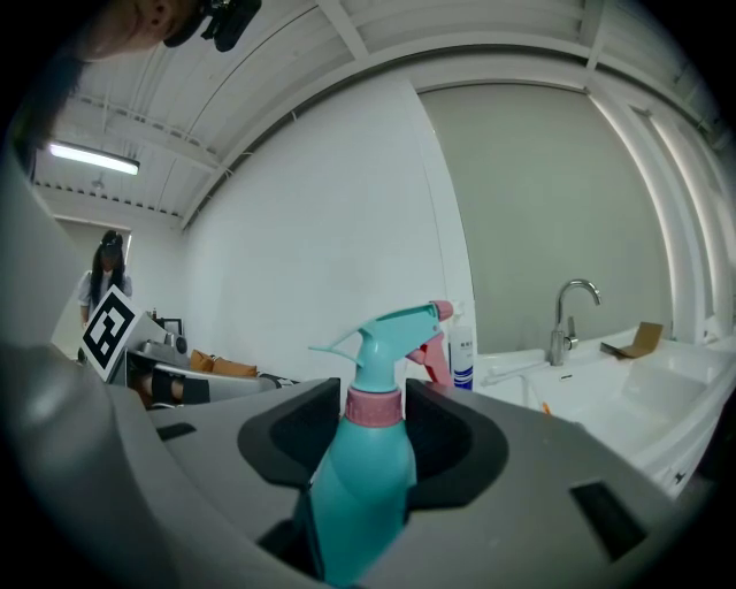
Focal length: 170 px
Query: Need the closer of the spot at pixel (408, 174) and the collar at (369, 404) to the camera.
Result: collar at (369, 404)
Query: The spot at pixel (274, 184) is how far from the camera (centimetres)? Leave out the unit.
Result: 107.7
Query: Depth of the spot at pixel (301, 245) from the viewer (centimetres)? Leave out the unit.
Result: 89.3
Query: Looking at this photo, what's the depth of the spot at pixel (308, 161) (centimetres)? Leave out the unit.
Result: 94.6
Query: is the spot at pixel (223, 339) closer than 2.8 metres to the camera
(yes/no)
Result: yes
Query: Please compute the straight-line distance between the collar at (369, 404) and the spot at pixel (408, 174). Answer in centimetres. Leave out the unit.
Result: 85.6
